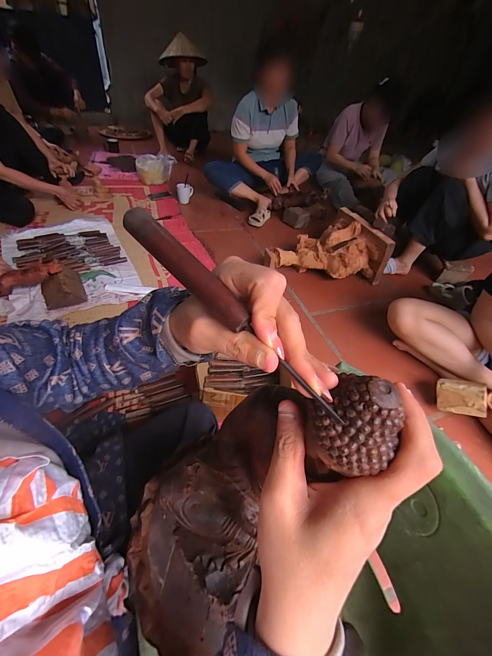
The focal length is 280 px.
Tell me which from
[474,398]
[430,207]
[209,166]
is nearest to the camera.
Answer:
[474,398]

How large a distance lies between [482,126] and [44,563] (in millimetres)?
1608

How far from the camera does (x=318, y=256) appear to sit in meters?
1.222

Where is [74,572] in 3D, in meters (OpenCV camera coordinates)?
(-0.148, 0.210, 0.241)

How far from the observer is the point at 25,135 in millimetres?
1227

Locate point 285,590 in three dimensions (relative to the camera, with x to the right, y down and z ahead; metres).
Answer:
(0.020, 0.134, 0.149)

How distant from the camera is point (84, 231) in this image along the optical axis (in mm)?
1241

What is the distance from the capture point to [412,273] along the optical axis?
137.7cm

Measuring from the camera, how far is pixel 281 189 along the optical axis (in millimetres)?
1616

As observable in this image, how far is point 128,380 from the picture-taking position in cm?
30.2

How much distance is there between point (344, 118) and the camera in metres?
1.688

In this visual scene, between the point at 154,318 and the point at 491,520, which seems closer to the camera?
the point at 154,318

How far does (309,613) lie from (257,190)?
184.4 cm

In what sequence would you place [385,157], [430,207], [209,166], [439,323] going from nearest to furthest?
[439,323] < [430,207] < [209,166] < [385,157]

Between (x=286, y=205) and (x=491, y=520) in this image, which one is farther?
(x=286, y=205)

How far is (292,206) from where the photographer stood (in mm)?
1616

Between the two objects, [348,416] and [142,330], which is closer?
[348,416]

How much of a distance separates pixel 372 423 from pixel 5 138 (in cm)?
191.1

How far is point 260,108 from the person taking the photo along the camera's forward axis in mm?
1387

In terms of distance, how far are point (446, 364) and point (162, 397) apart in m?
0.883

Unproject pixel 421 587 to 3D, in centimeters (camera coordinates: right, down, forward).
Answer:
(17.8, 26.3, 30.0)

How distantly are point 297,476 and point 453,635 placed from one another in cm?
26.5

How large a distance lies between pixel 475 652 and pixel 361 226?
1.279m
